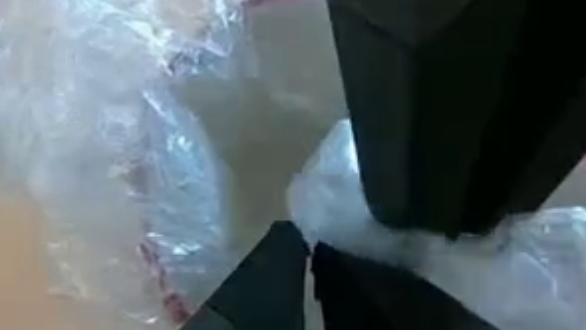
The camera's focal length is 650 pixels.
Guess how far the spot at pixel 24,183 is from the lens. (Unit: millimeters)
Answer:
I'd say 157 millimeters.
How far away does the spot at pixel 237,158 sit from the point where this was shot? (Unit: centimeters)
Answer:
Roughly 15.8 centimeters from the viewpoint.
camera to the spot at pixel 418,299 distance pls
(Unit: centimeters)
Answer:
That's 7.7 centimeters.
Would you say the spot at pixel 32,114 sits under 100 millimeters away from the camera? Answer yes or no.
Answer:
no
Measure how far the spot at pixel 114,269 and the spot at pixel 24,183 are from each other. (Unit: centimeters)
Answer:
roughly 3.1 centimeters
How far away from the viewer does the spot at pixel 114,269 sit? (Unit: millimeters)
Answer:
160 millimeters.
